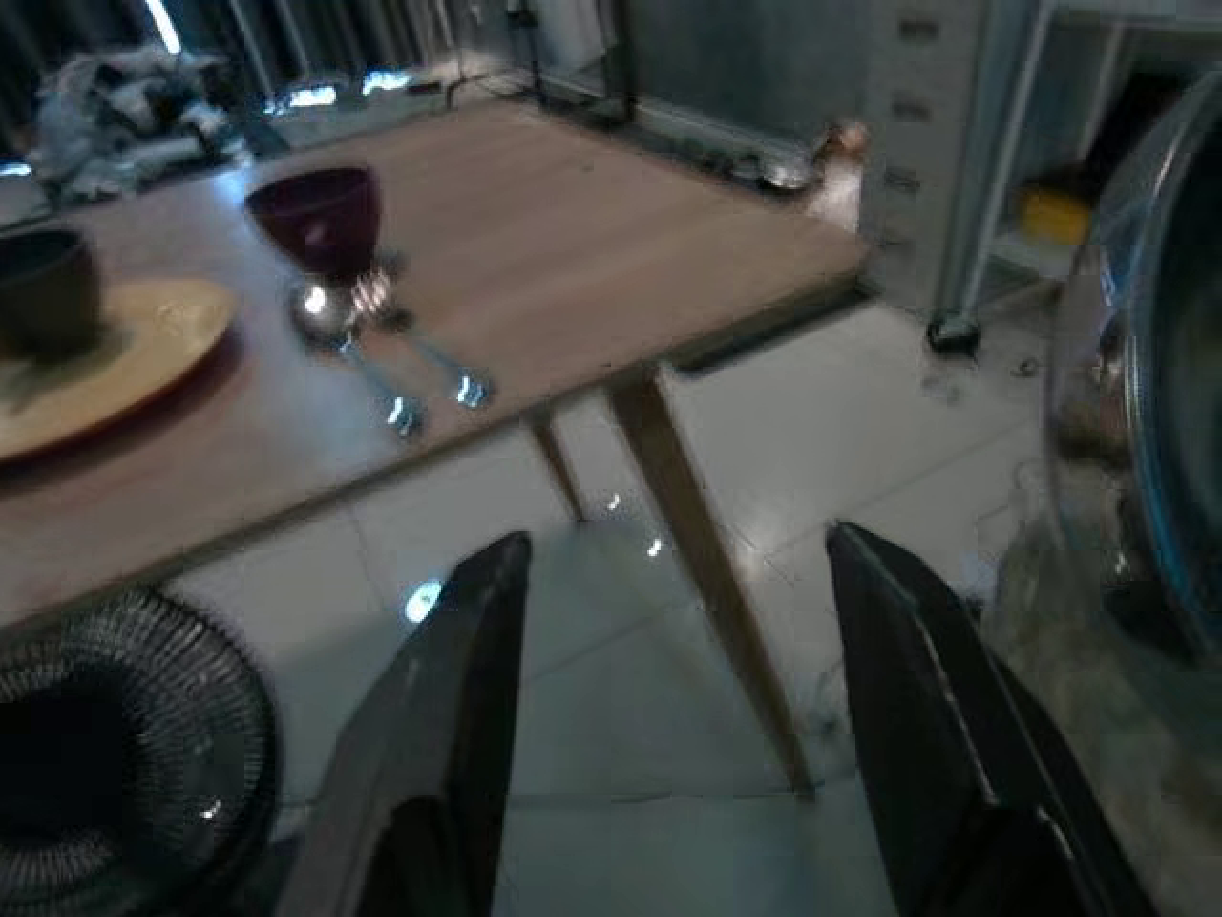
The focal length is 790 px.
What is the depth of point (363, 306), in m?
0.490
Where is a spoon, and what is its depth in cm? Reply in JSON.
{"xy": [319, 310], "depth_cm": 47.3}
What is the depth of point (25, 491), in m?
0.382
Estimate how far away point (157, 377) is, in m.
0.435
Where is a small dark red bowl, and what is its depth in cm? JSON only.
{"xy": [319, 214], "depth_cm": 47.8}
